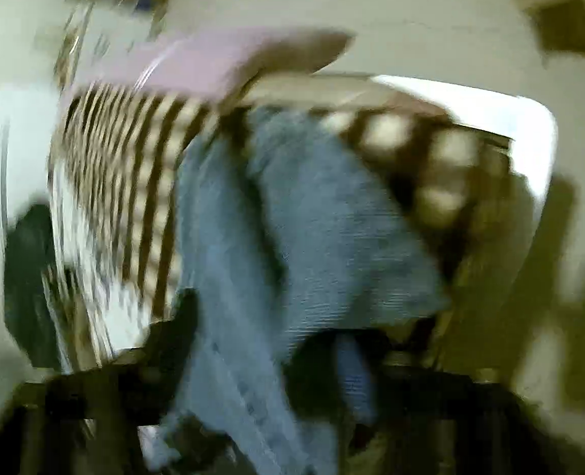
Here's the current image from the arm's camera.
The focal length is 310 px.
> Depth of the spot at pixel (68, 7) from the viewer? Round it.
Close to 36 in.
> I want to know how far the spot at pixel (9, 167) is from the camera. Round it.
The spot at pixel (9, 167) sits about 41 in away.
> Say the depth of the spot at pixel (15, 124). Round it.
It's about 39 in away.
> Along the optical axis, what's the offset from the spot at pixel (389, 306) to the spot at pixel (8, 311)? Round it.
Something like 35 in.
> Estimate the distance from the camera to the spot at pixel (50, 412). Round it.
Looks like 2 in.
> What's the z-distance of the spot at pixel (103, 22) from the camera? Round it.
The spot at pixel (103, 22) sits about 41 in away.
